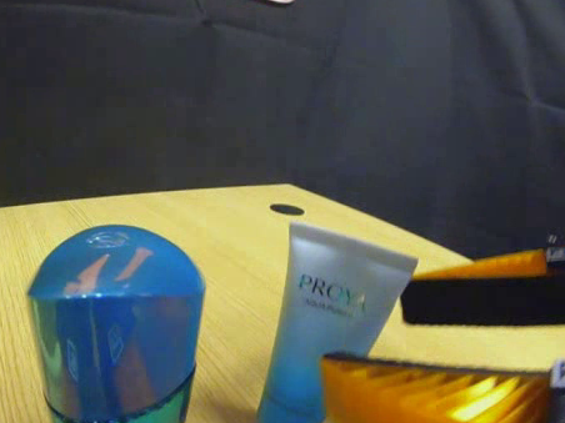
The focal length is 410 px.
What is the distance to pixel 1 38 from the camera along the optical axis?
351mm

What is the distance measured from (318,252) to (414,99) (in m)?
0.913

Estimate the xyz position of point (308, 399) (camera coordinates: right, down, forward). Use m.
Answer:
(0.017, 0.091, 0.159)

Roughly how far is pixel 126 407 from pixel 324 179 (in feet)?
2.640

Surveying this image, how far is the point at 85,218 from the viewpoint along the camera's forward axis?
45.7 cm

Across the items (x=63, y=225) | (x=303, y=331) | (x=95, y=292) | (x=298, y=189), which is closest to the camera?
(x=95, y=292)

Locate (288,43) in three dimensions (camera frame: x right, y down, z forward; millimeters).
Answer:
(35, -326, 643)

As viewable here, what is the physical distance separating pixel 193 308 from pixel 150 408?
0.097 ft

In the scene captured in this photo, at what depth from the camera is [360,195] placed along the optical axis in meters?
0.953

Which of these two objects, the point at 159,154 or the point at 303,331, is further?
the point at 159,154

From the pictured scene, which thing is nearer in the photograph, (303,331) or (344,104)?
(303,331)

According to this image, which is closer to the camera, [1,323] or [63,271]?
[63,271]

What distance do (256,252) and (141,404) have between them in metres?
0.375

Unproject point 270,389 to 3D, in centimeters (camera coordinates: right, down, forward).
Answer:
(0.0, 9.2, 17.0)

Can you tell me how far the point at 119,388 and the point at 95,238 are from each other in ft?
0.124

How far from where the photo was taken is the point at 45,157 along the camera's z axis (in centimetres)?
45.6

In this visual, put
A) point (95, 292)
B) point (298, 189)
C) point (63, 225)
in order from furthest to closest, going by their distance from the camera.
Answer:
1. point (298, 189)
2. point (63, 225)
3. point (95, 292)

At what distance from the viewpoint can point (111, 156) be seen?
523 mm

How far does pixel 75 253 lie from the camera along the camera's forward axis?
72 mm

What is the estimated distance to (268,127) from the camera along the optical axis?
692 millimetres

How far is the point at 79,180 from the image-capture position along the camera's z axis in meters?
0.504

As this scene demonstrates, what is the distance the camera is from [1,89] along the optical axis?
0.378 m

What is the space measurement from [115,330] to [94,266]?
0.049ft
